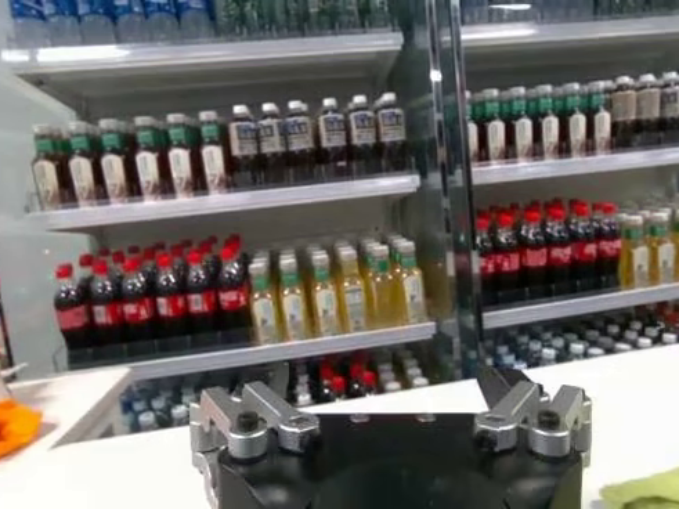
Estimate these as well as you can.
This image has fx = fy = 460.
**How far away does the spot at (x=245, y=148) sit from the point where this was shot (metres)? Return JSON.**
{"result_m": 1.053}

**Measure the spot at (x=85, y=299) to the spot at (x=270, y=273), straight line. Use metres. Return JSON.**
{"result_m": 0.409}

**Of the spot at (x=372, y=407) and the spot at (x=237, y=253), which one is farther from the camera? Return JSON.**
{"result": "spot at (x=237, y=253)"}

